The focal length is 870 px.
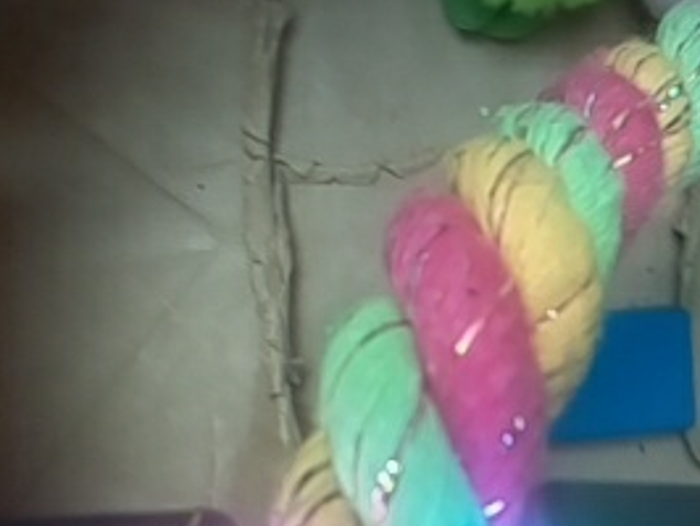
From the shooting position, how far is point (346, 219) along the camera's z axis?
21.5 centimetres

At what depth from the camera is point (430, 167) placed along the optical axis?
0.216 meters

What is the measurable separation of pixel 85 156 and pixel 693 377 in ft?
0.512

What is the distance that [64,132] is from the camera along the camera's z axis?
0.674 feet

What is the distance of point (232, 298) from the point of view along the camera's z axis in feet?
0.682

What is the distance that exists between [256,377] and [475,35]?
10.0cm

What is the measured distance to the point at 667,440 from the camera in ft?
0.717

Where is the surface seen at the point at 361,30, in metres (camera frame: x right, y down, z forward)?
(0.003, -0.058, 0.215)

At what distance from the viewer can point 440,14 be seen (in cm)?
21.6

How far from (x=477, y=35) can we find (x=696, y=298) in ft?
0.286

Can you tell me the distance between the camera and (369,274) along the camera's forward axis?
0.704 ft

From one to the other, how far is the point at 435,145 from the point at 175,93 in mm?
65

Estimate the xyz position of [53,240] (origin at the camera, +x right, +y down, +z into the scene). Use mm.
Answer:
(-71, -5, 206)

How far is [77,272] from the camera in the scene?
0.677 ft

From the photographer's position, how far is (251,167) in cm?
20.8

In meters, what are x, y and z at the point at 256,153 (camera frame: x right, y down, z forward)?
(-0.022, -0.026, 0.207)

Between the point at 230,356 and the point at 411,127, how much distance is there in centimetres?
7.2

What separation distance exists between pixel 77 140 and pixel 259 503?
96 mm
